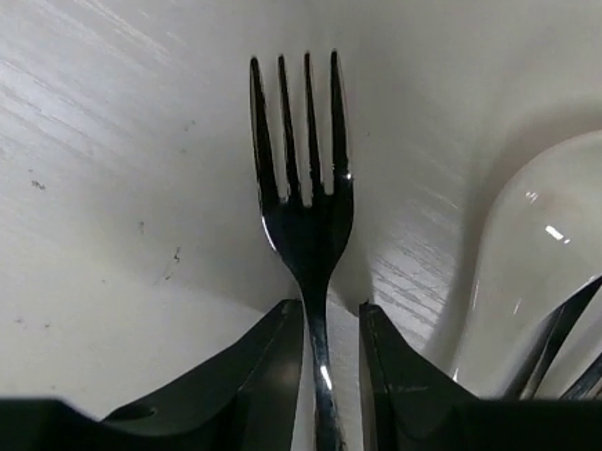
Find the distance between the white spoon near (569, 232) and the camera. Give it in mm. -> Somewhere near 125mm.
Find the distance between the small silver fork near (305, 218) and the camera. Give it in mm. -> Somewhere near 134mm.
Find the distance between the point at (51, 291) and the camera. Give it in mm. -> Somewhere near 143mm.
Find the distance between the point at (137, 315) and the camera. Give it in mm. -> Somewhere near 147mm.
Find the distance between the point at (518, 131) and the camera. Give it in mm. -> Somewhere near 126mm.
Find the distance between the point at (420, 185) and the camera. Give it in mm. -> Somewhere near 132mm.
